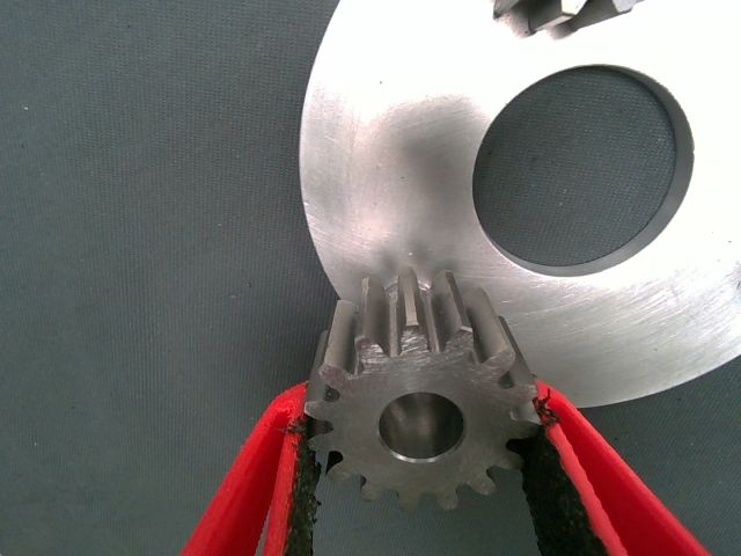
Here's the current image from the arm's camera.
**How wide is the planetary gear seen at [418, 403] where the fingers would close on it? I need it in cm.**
3.9 cm

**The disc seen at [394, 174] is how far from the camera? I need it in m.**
0.108 m

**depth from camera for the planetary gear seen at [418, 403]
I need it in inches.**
3.4 in

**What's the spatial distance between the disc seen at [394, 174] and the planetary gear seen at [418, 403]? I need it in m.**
0.054 m

